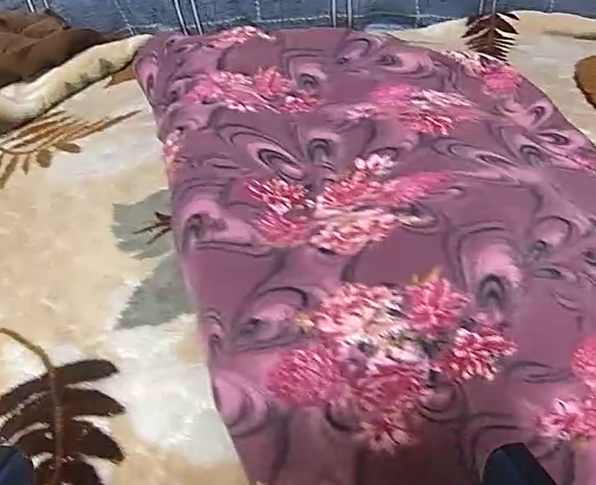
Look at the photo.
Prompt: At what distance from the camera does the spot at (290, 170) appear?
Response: 24.5 centimetres

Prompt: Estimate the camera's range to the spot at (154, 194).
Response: 27.9 centimetres

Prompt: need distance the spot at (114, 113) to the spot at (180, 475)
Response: 27.5 centimetres

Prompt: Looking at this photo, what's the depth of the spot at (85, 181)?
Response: 29.4 centimetres

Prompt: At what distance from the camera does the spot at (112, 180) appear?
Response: 29.2 centimetres

